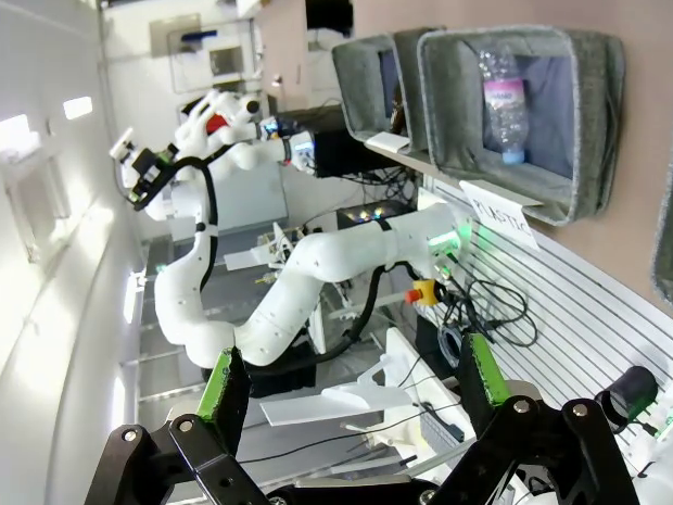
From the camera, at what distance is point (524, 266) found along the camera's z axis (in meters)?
0.771

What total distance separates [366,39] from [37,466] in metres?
2.398

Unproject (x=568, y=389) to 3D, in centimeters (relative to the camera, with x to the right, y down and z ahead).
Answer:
(48.6, 28.6, 69.4)

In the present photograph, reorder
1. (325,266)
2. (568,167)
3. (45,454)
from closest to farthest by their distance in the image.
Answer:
(568,167) → (325,266) → (45,454)

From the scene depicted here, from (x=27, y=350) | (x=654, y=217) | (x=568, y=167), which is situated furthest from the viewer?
(x=27, y=350)

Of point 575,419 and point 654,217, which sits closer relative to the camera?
point 575,419

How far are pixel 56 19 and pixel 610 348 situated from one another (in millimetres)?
5406

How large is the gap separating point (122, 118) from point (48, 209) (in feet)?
10.561

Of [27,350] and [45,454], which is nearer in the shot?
[45,454]

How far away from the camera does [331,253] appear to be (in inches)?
33.98

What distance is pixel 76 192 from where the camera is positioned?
11.295 ft

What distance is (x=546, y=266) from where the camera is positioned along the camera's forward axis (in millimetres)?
707

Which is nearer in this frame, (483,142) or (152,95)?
(483,142)

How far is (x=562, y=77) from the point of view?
40.8cm

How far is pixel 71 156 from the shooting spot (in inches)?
135.36

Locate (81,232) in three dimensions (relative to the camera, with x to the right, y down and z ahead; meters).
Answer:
(-2.535, -0.201, 3.364)

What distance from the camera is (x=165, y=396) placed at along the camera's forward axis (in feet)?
10.740

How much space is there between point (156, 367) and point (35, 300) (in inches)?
68.62

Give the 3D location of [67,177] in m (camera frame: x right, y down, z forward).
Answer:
(-2.691, -0.757, 3.265)

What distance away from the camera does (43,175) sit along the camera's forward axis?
2.689 m

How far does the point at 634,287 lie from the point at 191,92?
610.6 centimetres

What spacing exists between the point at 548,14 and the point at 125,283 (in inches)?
202.45

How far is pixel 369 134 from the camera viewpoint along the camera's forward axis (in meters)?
0.873
